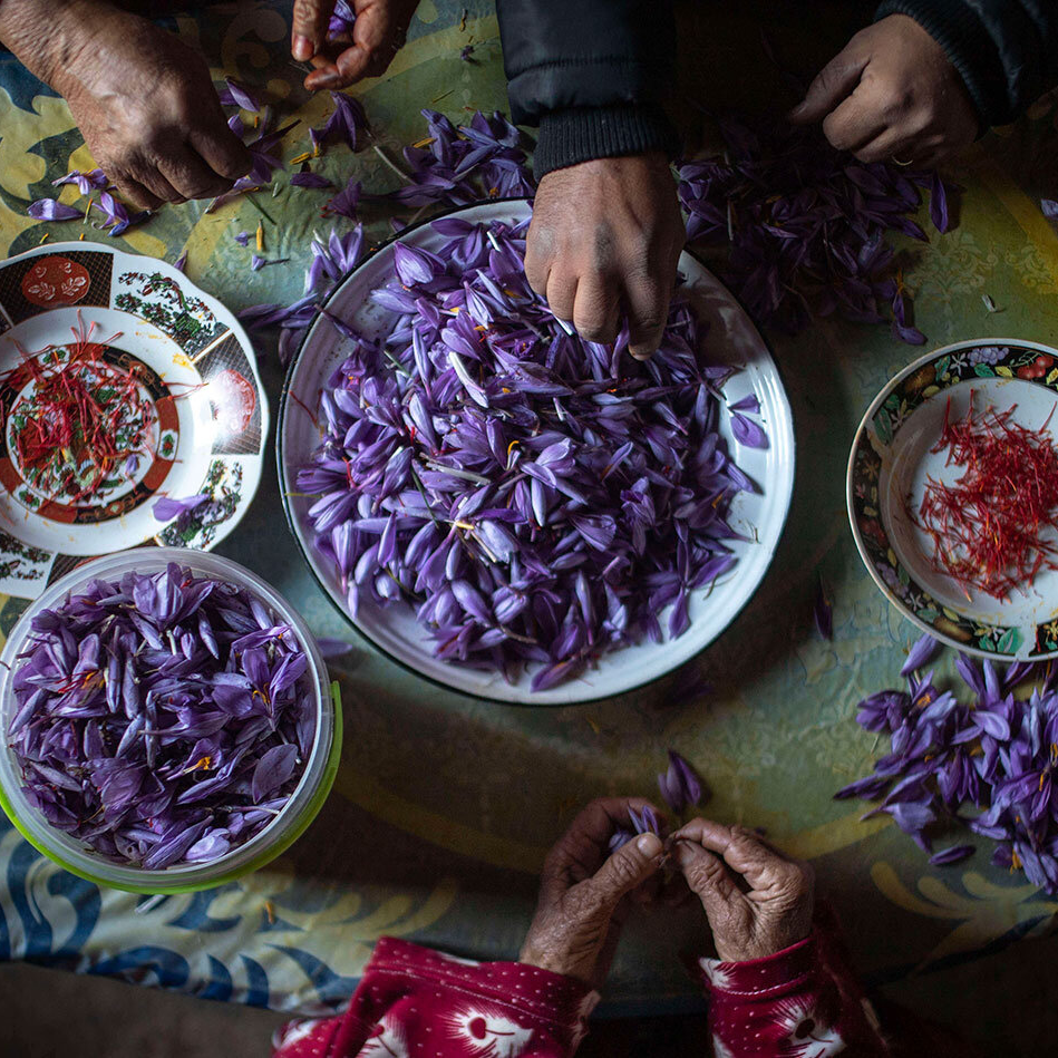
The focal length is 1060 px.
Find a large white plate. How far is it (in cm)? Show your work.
Pixel: (745, 507)
Edge pixels: (278, 437), (785, 517)
Size in pixels = sqrt((785 - 278)**2 + (517 - 437)**2) = 513 px
Real size ~ 33.3 cm
Distance from the camera = focal length * real size / size in pixels = 1060 * 33.3 / 513 = 68.8 cm
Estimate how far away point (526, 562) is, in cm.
67.5
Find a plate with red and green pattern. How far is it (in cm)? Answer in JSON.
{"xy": [74, 417], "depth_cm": 70.3}
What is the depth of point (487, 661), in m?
0.69
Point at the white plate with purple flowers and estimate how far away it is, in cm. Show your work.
Pixel: (529, 472)
Edge pixels: (293, 377), (765, 566)
Size in pixels = sqrt((765 - 293)**2 + (566 - 377)**2) = 508 px
Real size ~ 32.6 cm
Distance from the camera = focal length * real size / size in pixels = 1060 * 32.6 / 508 = 68.0 cm
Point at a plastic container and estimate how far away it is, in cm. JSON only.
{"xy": [174, 873], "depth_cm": 62.9}
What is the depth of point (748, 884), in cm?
72.0
